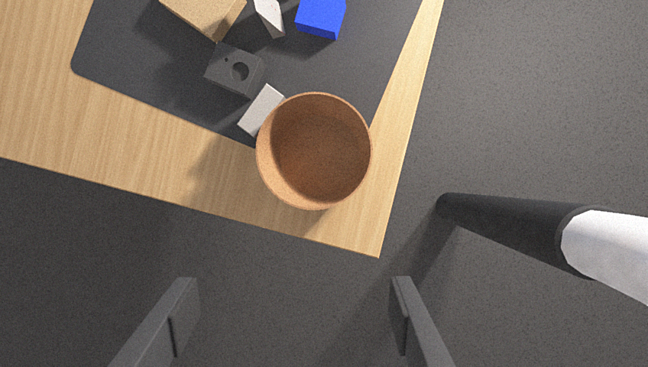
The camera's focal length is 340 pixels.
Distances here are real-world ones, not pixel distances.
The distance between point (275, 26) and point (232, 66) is 75 mm.
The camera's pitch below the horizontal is 84 deg.
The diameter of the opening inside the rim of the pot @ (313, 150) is 130 mm.
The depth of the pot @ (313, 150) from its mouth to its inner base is 60 mm.
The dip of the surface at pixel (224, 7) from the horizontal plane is 1 deg.
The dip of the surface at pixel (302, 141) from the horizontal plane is 0 deg.
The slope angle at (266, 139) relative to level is 84 deg.
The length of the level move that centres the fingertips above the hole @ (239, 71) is 225 mm.
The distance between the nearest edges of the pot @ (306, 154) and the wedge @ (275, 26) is 103 mm.
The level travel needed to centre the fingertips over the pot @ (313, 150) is 83 mm.
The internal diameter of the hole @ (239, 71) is 25 mm.
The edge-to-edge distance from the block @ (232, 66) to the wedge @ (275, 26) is 36 mm.
